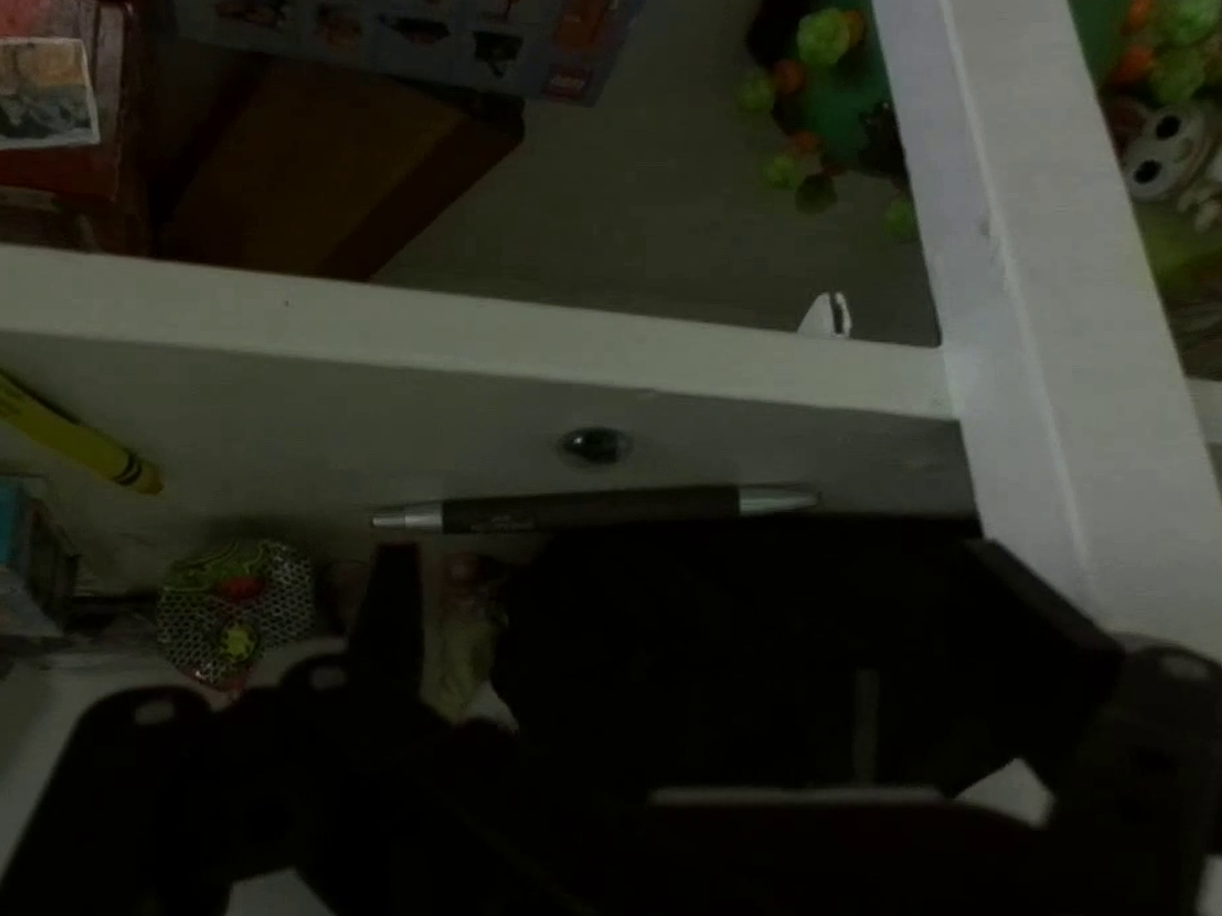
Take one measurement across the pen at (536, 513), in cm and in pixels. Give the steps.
Actual span ~ 13.7 cm
Endpoints: (371, 523), (820, 497)
Span in pixels = sqrt((820 - 371)**2 + (523 - 497)**2) = 450 px
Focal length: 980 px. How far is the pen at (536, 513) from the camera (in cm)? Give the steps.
Depth = focal length * actual span / span in pixels = 980 * 13.7 / 450 = 29.8 cm
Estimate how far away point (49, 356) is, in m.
0.210
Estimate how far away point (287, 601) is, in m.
0.295
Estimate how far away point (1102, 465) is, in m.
0.221
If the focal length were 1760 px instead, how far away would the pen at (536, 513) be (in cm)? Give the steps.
Depth = focal length * actual span / span in pixels = 1760 * 13.7 / 450 = 53.6 cm
